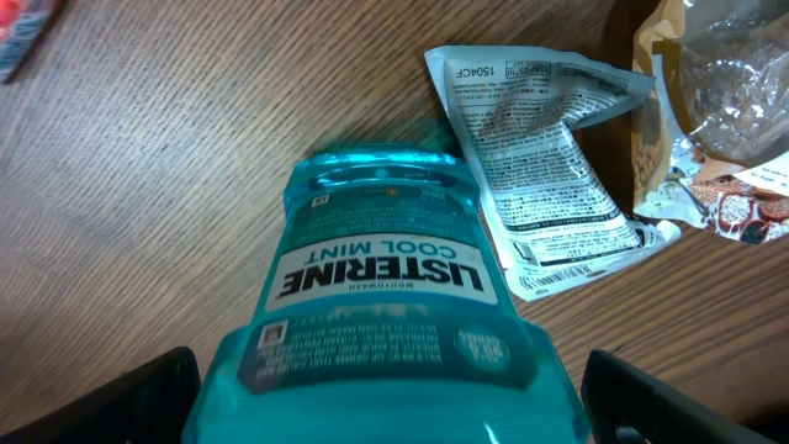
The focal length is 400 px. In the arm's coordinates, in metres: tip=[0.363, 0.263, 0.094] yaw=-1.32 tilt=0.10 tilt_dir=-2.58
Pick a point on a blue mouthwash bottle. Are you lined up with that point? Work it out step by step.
Blue mouthwash bottle: at (387, 353)
Where the gripper would land: (384, 183)
Gap right in the image ≈ 0.000 m
Gap up in the image ≈ 0.019 m, ignoring height (the point only appears below the landing spot because of the viewpoint)
Image right, in the arm's axes = (cos(yaw), sin(yaw)) = (cos(-1.32), sin(-1.32)) = (0.248, -0.969)
Image up, in the arm's axes = (-sin(yaw), cos(yaw)) = (0.969, 0.248)
Move = gap right * image right + gap up * image up = 0.000 * (0.248, -0.969) + 0.019 * (0.969, 0.248) = (0.018, 0.005) m
Goal = tip + move = (0.363, 0.263) + (0.018, 0.005) = (0.381, 0.268) m
Distance to move = sqrt(0.018^2 + 0.005^2) = 0.019 m
Lined up (within 0.02 m)? 0.019 < 0.02, so yes
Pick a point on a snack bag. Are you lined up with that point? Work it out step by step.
Snack bag: at (522, 93)
Where the gripper would land: (384, 183)
Gap right in the image ≈ 0.050 m
Gap up in the image ≈ 0.046 m
Image right, in the arm's axes = (cos(yaw), sin(yaw)) = (cos(-1.32), sin(-1.32)) = (0.248, -0.969)
Image up, in the arm's axes = (-sin(yaw), cos(yaw)) = (0.969, 0.248)
Move = gap right * image right + gap up * image up = 0.050 * (0.248, -0.969) + 0.046 * (0.969, 0.248) = (0.057, -0.037) m
Goal = tip + move = (0.363, 0.263) + (0.057, -0.037) = (0.420, 0.226) m
Distance to move = sqrt(0.057^2 + (-0.037)^2) = 0.068 m
Lined up (within 0.02 m)? 0.068 >= 0.02, so no
